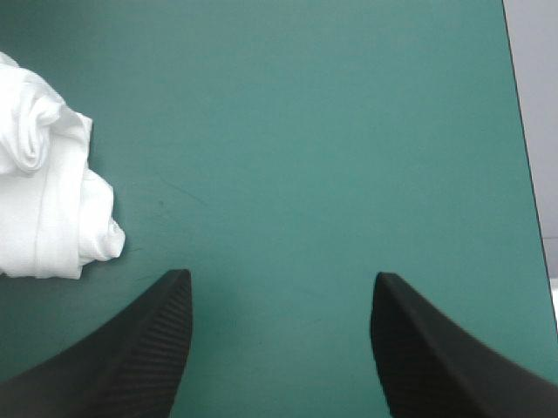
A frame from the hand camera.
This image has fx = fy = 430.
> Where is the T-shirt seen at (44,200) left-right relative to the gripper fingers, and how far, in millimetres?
166 millimetres left.
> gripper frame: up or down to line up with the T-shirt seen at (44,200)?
Down.
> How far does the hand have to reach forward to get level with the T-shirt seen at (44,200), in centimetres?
17.8 centimetres.
